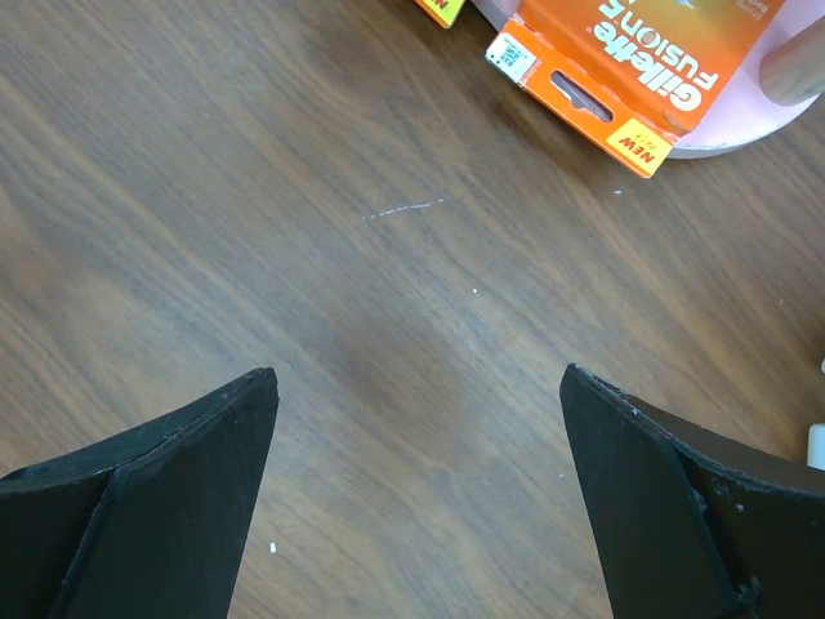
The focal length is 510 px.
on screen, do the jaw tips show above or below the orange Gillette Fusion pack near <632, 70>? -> below
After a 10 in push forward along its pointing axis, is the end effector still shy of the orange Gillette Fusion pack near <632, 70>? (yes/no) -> no
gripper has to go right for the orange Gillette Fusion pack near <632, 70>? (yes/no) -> yes
